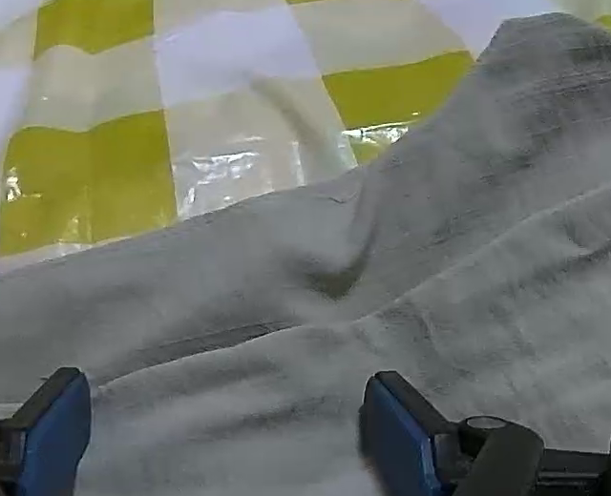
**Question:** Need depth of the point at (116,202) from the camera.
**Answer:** about 205 millimeters

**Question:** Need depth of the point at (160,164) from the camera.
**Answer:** about 214 millimeters

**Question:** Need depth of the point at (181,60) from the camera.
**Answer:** about 257 millimeters

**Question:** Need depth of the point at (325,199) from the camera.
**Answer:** about 186 millimeters

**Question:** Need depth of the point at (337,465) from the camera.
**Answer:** about 142 millimeters

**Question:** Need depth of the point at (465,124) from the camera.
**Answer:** about 195 millimeters

